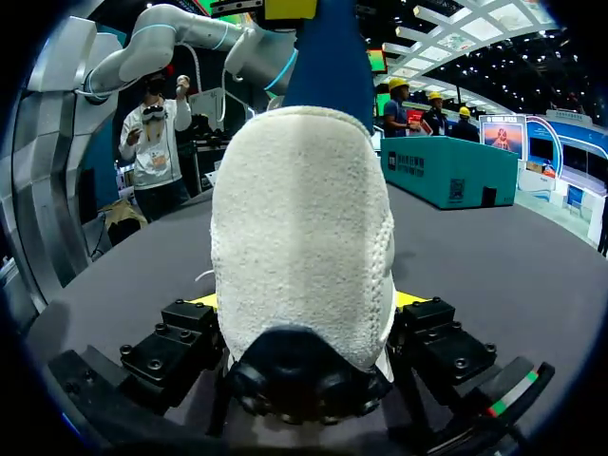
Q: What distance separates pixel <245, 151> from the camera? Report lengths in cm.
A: 6.1cm
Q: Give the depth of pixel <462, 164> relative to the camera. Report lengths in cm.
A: 29.5cm
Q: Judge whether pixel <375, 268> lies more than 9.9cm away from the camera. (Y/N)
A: N
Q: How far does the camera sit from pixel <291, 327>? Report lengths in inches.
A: 2.1in
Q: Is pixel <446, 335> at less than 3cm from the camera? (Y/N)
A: N
